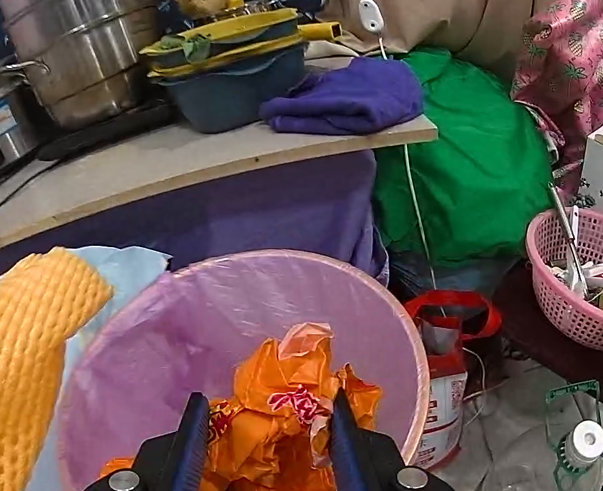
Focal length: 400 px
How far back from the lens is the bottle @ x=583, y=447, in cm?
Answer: ~38.4 centimetres
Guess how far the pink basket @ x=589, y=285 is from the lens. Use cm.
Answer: ~51.3 centimetres
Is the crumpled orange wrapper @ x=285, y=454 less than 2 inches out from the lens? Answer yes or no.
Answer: No
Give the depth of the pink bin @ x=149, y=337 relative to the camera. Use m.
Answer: ~0.305 metres
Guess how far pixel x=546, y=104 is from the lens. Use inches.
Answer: ~27.5 inches
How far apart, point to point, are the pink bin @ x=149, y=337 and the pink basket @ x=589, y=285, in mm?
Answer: ~617 millimetres
